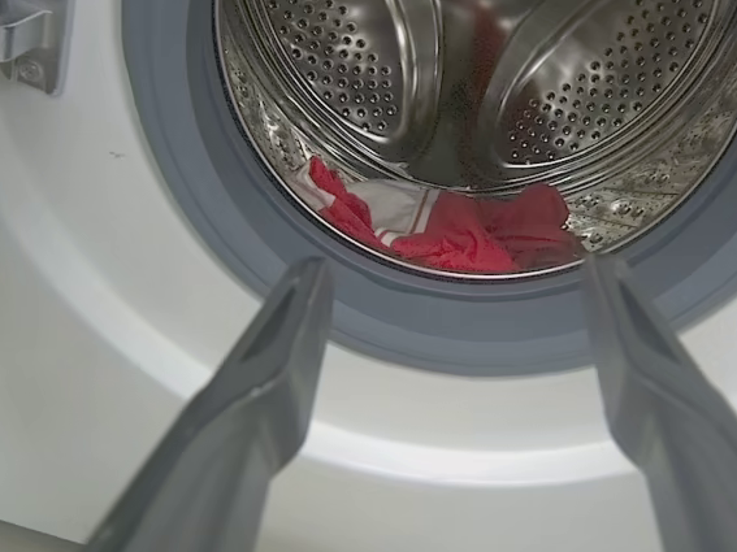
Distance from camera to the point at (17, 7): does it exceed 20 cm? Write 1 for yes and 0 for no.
1
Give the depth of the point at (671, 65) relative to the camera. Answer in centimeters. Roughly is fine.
That's 64 cm.
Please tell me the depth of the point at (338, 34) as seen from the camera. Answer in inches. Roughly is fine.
About 27 in from the camera.
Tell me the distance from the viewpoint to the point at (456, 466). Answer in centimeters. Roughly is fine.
43 cm.
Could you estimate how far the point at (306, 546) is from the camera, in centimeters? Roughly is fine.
It's 50 cm away.
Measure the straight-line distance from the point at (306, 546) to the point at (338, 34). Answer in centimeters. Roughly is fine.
Best guess: 49 cm.
